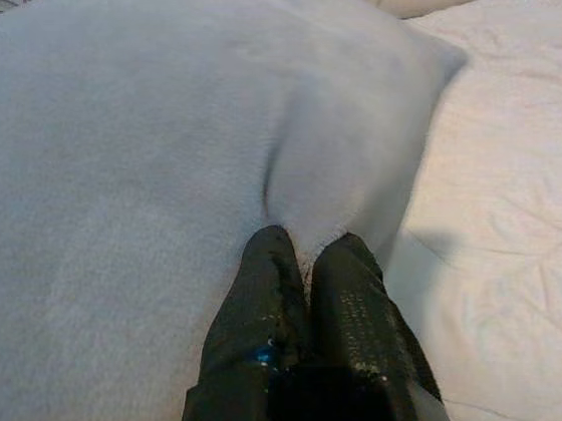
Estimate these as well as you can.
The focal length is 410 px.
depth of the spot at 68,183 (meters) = 0.100
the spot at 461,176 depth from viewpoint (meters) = 0.485
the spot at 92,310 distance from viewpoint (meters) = 0.083
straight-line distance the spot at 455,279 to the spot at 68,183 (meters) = 0.345
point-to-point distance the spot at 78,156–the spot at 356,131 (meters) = 0.078
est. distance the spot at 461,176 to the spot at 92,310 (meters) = 0.477
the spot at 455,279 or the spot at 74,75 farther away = spot at 455,279
